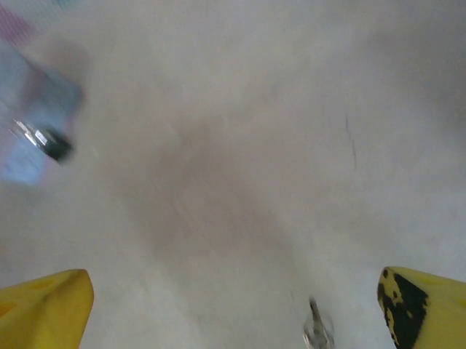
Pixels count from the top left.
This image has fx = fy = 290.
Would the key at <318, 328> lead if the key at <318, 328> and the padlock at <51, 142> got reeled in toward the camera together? yes
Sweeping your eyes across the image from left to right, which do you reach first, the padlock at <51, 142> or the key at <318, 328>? the padlock
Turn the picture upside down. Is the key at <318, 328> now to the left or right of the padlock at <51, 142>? left
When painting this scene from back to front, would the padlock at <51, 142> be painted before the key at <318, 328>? yes
